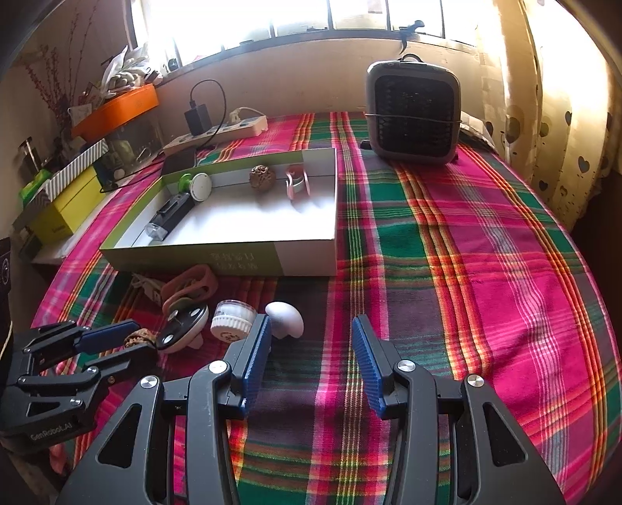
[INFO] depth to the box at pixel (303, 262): 16.0 cm
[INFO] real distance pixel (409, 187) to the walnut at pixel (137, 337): 28.3 cm
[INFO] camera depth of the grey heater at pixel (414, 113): 21.8 cm
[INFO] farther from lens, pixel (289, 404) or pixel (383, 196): pixel (383, 196)
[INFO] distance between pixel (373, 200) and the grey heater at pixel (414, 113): 12.5 cm
